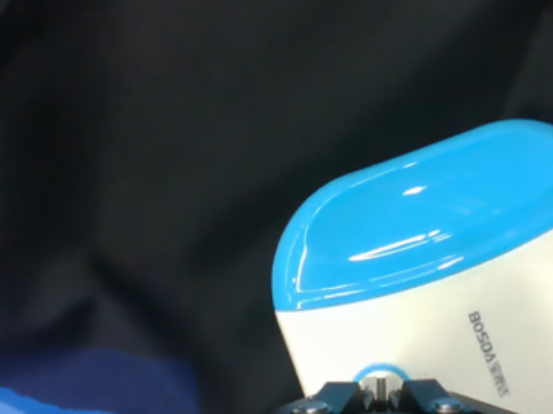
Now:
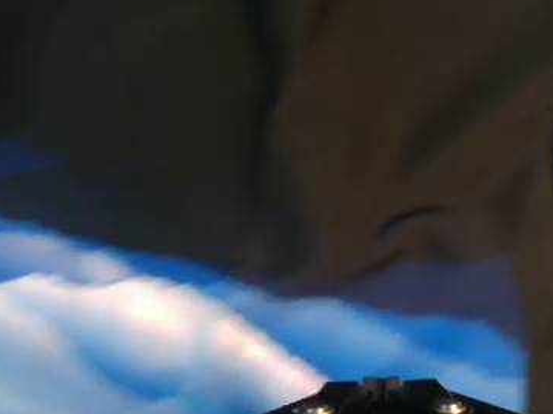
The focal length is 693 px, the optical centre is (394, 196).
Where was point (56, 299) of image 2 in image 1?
out of view
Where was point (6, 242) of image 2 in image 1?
out of view
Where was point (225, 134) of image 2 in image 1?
out of view
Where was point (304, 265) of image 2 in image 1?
out of view
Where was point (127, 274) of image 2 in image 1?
out of view
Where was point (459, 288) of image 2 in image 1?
[139, 382]
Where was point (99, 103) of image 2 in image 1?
out of view
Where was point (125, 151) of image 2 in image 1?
out of view
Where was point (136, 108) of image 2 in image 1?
out of view
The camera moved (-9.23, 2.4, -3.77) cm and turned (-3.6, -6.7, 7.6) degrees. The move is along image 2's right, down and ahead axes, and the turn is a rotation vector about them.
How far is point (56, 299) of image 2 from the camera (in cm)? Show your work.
Same point in image 1: out of view, so can't triangulate
Depth by eye ≈ 33.5 cm
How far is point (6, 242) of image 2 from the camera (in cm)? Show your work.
Same point in image 1: out of view, so can't triangulate
Depth by eye ≈ 33.3 cm
